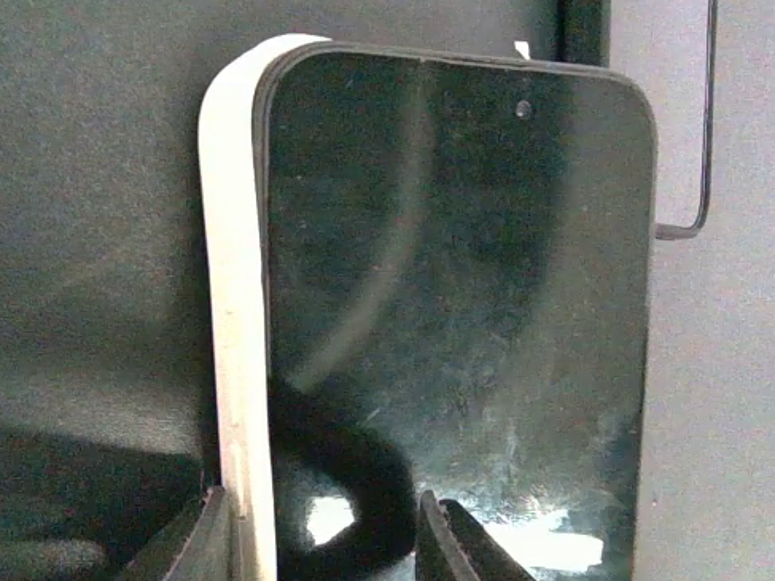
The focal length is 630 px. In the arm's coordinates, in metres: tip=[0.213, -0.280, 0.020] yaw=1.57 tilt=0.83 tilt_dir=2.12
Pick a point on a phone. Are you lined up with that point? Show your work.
Phone: at (430, 223)
Where the gripper would land if lowered vertically: (323, 532)
Gap right in the picture ≈ 0.012 m
Gap up in the picture ≈ 0.047 m
Picture right, in the arm's axes = (cos(yaw), sin(yaw)) = (cos(1.57), sin(1.57)) = (0.001, 1.000)
Picture up, in the arm's axes = (-sin(yaw), cos(yaw)) = (-1.000, 0.001)
Move = gap right × picture right + gap up × picture up = 0.012 × (0.001, 1.000) + 0.047 × (-1.000, 0.001) = (-0.047, 0.012) m
New position = tip + move = (0.213, -0.280) + (-0.047, 0.012) = (0.166, -0.268) m
Length of the move = √((-0.047)² + 0.012²) = 0.049 m
Lined up (within 0.02 m)? 0.049 ≥ 0.02, so no
